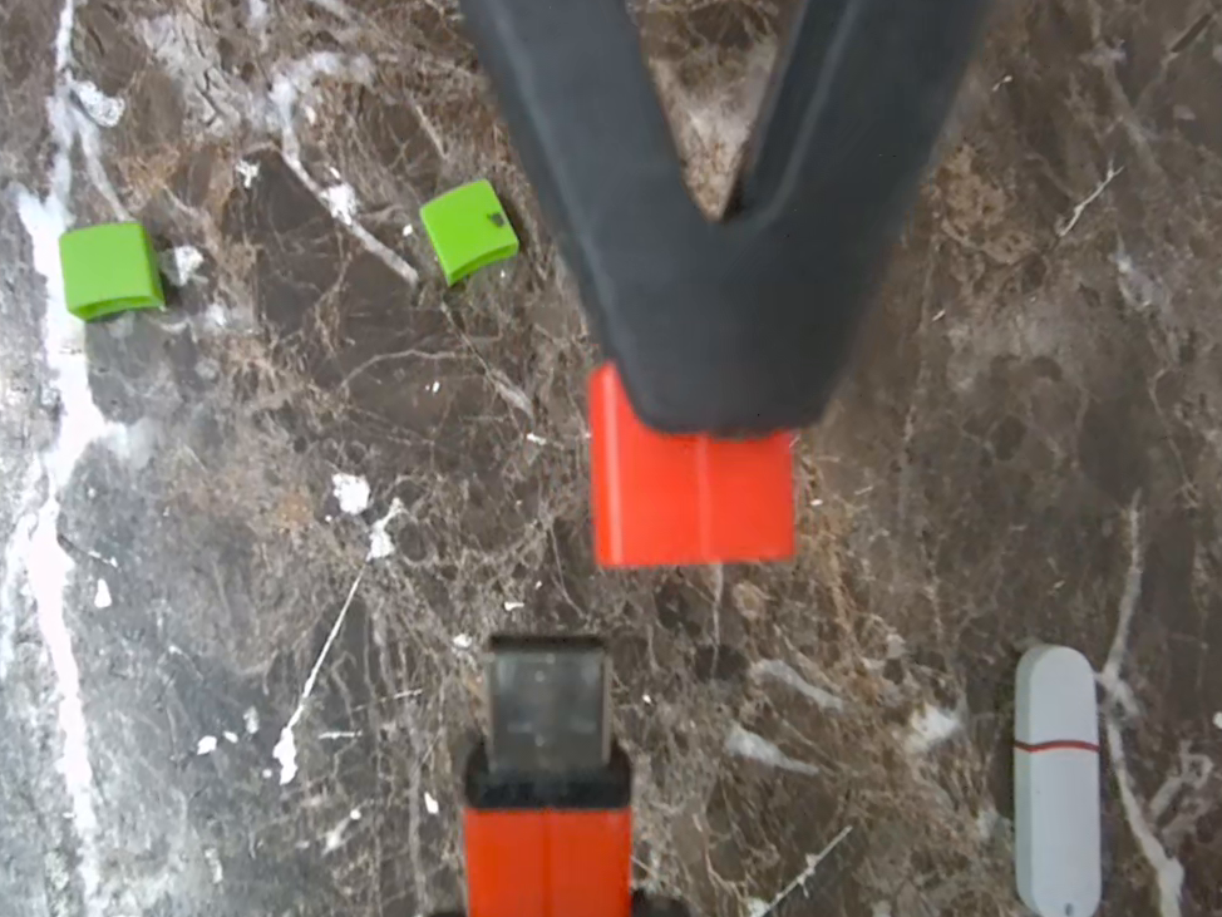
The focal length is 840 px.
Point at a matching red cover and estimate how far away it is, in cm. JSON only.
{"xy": [696, 496], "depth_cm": 7.0}
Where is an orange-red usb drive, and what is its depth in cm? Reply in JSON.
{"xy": [546, 893], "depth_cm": 8.6}
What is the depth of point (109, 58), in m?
0.20
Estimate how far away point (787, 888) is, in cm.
19.8
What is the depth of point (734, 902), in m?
0.20
